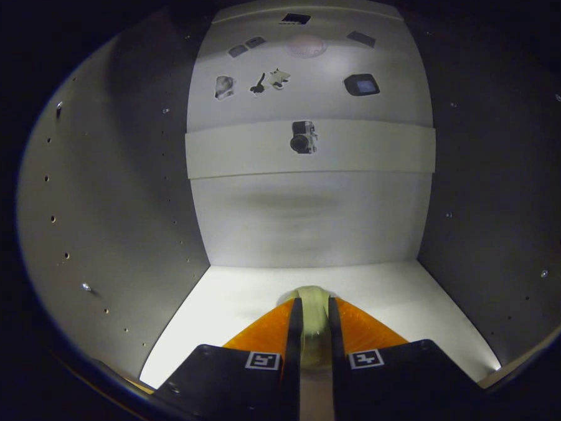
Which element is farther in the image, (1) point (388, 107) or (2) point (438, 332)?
(1) point (388, 107)

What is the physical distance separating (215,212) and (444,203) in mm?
312

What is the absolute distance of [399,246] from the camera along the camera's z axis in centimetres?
26.5

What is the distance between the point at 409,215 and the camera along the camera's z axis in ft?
0.813

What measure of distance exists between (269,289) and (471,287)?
24.7 centimetres

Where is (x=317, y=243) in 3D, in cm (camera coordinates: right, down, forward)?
(5.0, 5.2, 27.7)

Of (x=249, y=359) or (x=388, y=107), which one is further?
(x=388, y=107)

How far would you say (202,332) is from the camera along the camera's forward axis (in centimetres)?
16.4

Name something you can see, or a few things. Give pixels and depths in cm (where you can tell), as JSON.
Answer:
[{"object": "white band", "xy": [369, 150]}, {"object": "white cabinet", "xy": [311, 218], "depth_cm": 26.7}]

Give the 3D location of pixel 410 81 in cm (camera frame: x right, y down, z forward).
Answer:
(16.9, -21.5, 18.7)

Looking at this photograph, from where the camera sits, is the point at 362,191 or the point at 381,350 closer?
the point at 381,350

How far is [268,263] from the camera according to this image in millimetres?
296

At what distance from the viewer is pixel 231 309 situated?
205 mm

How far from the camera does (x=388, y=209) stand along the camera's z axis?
249 millimetres

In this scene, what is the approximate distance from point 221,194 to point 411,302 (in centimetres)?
29.1

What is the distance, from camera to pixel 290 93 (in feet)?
0.729

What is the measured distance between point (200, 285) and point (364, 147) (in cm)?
30.1

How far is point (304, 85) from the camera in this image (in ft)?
0.710
